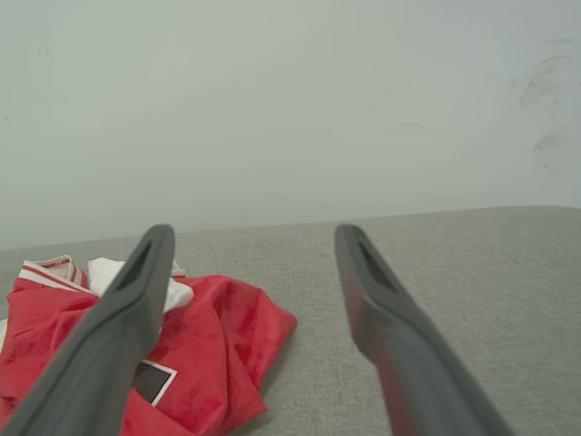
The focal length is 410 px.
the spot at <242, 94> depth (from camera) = 61 cm
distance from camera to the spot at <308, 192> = 68 cm
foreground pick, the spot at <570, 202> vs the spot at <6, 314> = The spot at <6, 314>
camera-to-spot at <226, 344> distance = 26 cm
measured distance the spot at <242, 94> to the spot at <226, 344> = 45 cm
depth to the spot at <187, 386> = 22 cm
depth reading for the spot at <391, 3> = 57 cm
